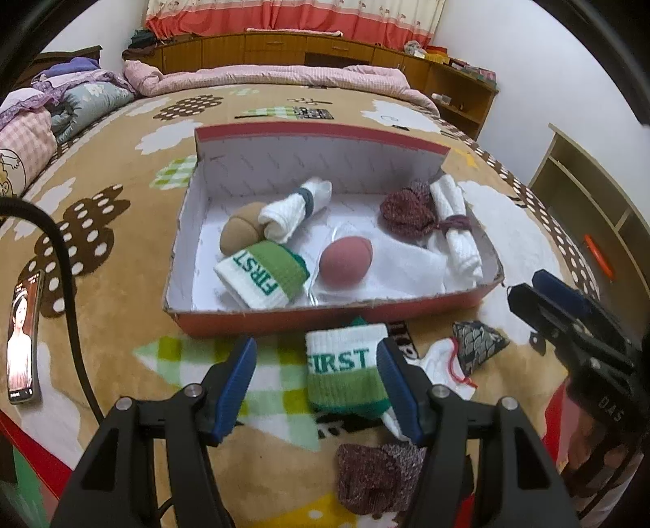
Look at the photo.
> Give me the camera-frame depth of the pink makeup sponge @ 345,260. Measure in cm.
Estimated at 18.8 centimeters.
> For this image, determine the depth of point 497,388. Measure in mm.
It's 168 millimeters away.
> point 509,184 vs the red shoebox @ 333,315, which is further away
point 509,184
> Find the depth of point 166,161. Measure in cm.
Roughly 33.5 centimeters from the viewpoint.
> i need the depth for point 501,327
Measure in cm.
Maybe 20.7 centimeters.
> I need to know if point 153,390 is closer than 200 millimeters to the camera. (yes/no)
yes
